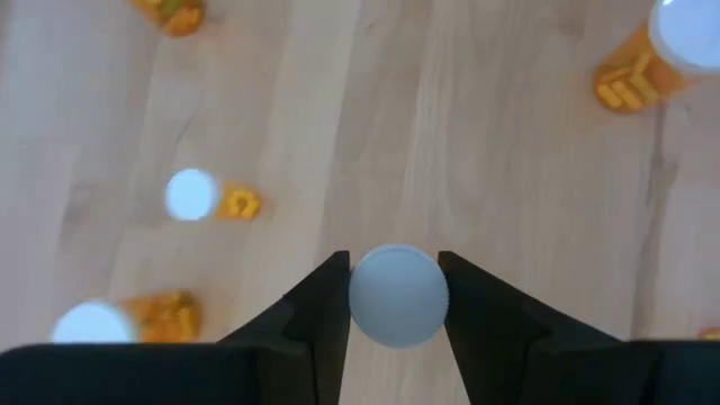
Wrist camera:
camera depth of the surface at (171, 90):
25.4 cm
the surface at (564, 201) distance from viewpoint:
21.3 cm
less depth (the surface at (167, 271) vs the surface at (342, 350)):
The surface at (342, 350)
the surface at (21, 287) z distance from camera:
25.8 cm
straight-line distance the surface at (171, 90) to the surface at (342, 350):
24.0 cm
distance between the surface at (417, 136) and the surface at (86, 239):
24.1 cm
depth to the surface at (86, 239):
25.5 cm
